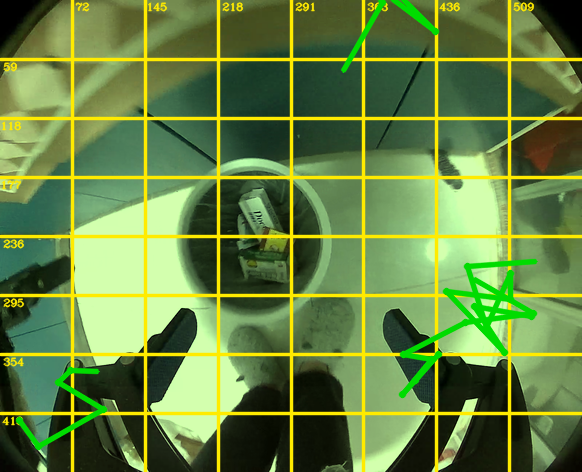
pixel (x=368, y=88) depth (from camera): 0.215 m.
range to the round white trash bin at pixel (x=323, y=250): 0.298 m.
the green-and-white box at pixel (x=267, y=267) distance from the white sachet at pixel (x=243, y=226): 0.094 m.
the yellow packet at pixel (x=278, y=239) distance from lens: 0.415 m.
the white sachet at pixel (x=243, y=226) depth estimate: 0.445 m.
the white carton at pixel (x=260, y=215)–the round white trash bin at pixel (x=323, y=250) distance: 0.162 m.
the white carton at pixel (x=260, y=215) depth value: 0.410 m.
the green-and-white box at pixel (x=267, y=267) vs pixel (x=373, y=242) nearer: The green-and-white box at pixel (x=267, y=267).
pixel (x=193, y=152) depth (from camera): 0.353 m.
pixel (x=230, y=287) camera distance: 0.393 m.
